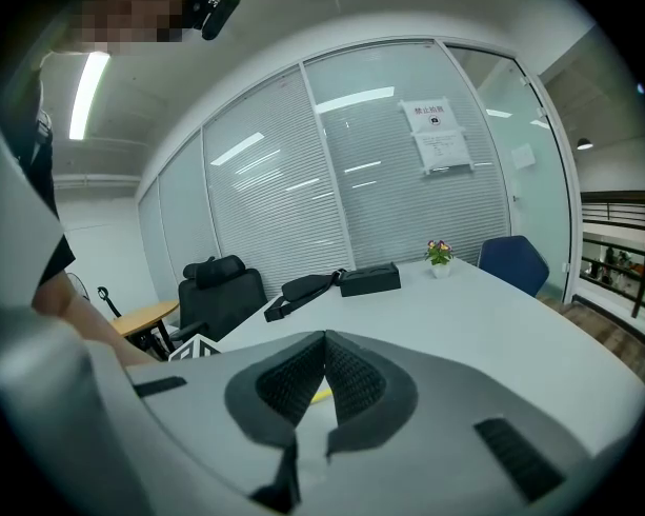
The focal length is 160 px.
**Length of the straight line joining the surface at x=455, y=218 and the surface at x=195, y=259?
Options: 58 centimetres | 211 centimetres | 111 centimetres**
211 centimetres

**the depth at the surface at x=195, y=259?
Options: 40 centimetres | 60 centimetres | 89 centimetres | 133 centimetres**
133 centimetres

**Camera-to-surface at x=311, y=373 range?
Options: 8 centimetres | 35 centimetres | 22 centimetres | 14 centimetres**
8 centimetres

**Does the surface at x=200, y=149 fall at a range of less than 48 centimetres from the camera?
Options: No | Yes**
No

